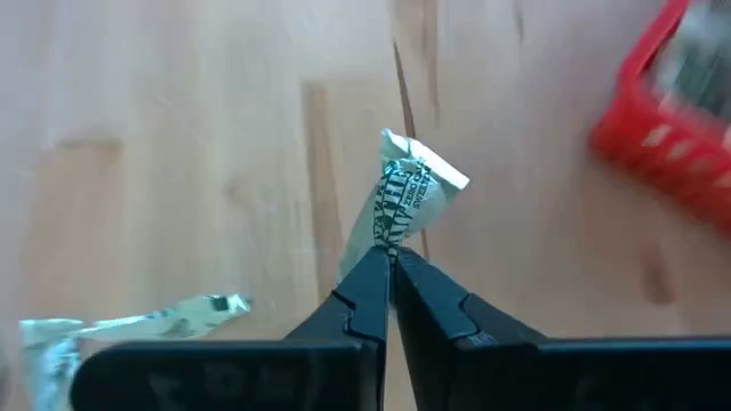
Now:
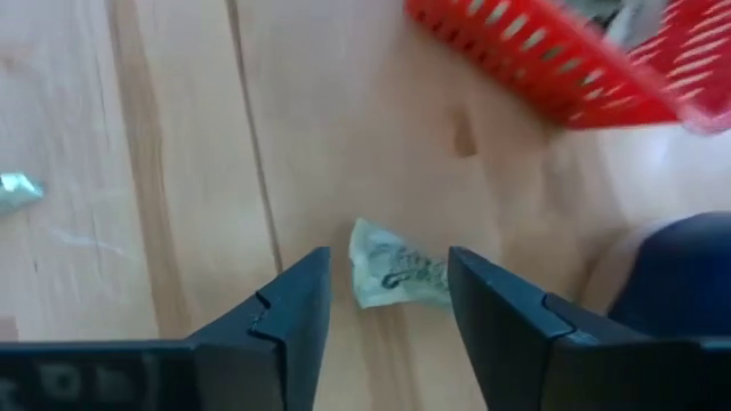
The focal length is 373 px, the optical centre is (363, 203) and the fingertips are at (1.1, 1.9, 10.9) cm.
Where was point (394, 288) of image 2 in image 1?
out of view
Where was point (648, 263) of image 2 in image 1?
out of view
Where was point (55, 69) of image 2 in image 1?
[264, 199]
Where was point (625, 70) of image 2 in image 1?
out of view
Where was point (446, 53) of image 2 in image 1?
[631, 182]
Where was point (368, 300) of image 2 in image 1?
out of view
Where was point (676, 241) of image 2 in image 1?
out of view
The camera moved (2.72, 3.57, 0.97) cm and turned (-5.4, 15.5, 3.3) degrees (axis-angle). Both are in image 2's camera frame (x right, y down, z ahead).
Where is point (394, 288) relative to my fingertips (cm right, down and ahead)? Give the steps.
In image 1: out of view, so can't triangulate
Depth ≈ 13.3 cm
Right of the camera = (x − centre x) × depth / focal length = (394 − 363) × 13.3 / 373 = 1.1 cm
Down from the camera = (y − centre y) × depth / focal length = (288 − 203) × 13.3 / 373 = 3.0 cm
From the fingertips = (right, down, depth) − fingertips = (1.1, 3.0, 13.3) − (1.1, 1.9, 10.9) = (0.0, 1.1, 2.4) cm
Between the fingers? no
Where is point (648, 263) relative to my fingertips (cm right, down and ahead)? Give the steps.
In image 1: out of view, so can't triangulate
Depth ≈ 12.7 cm
Right of the camera = (x − centre x) × depth / focal length = (648 − 363) × 12.7 / 373 = 9.7 cm
Down from the camera = (y − centre y) × depth / focal length = (263 − 203) × 12.7 / 373 = 2.0 cm
From the fingertips = (right, down, depth) − fingertips = (9.7, 2.0, 12.7) − (1.1, 1.9, 10.9) = (8.6, 0.1, 1.8) cm
Between the fingers? no
